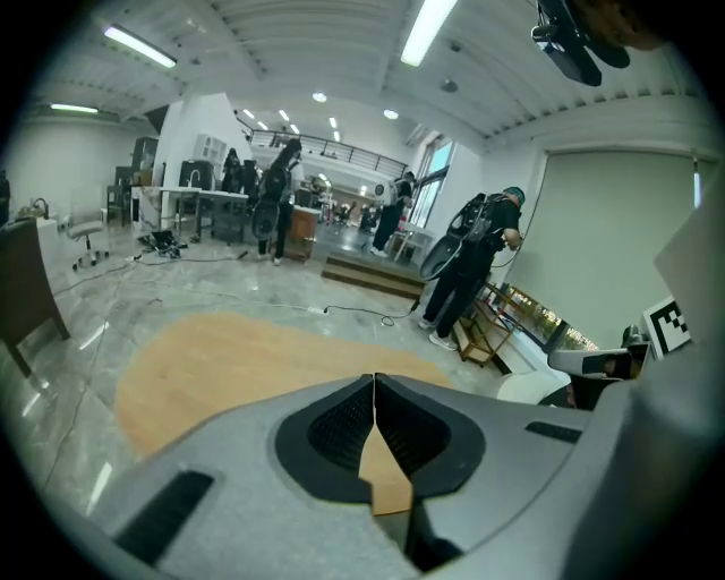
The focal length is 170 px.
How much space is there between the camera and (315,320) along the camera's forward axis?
53.83 inches

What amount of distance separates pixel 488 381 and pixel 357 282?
1.83 m

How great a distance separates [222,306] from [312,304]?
0.76 m

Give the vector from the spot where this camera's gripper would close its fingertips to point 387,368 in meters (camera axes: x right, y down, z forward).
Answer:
(0.054, 0.199, 0.413)

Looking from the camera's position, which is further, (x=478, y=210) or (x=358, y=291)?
(x=358, y=291)

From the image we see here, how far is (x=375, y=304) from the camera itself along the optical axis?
6.396 feet

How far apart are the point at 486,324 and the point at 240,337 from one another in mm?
2161

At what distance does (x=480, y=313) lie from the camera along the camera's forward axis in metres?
1.43

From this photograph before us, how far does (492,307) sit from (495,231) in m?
1.14

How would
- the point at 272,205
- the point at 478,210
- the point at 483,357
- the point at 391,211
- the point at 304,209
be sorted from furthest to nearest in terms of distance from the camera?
the point at 391,211
the point at 304,209
the point at 272,205
the point at 483,357
the point at 478,210

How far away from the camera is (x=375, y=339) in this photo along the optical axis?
139.2 cm

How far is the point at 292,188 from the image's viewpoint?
1.73 meters

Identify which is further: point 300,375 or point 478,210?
point 478,210

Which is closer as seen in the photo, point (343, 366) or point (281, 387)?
point (281, 387)

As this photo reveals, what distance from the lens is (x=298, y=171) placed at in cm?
173.1

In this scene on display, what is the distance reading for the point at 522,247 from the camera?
5.360 ft

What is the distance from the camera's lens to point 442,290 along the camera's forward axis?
1.60 meters

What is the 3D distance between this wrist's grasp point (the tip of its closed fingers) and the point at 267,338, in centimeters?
49.8

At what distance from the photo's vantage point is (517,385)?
33.60 inches

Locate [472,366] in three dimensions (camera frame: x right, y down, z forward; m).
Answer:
(0.968, 0.710, 1.385)

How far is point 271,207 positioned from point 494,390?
2.64 m

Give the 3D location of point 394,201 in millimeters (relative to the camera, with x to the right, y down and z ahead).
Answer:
(410, -1409, 2522)

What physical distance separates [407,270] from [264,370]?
2.78 metres

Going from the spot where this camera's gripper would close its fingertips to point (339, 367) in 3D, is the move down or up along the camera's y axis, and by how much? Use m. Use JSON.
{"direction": "down", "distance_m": 0.171}

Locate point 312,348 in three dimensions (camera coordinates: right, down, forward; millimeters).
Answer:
(-177, 182, 508)

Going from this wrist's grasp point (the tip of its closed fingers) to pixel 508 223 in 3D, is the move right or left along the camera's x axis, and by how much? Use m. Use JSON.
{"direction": "right", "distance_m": 1.011}

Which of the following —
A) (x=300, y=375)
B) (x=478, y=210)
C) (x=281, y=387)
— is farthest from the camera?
(x=478, y=210)
